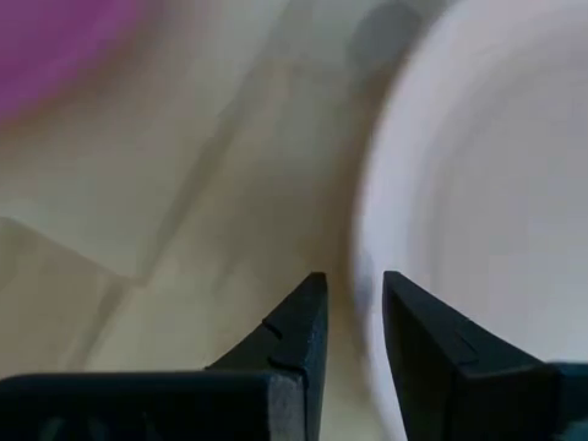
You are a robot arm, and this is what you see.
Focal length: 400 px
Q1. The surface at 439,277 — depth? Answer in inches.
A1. The surface at 439,277 sits about 5.0 in away.

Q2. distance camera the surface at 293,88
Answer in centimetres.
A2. Roughly 12.2 cm.

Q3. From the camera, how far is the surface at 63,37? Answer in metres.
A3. The depth is 0.105 m.

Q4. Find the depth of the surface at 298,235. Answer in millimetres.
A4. Roughly 124 mm from the viewpoint.

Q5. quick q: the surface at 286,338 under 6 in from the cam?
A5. yes

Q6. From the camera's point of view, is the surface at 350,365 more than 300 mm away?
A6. no

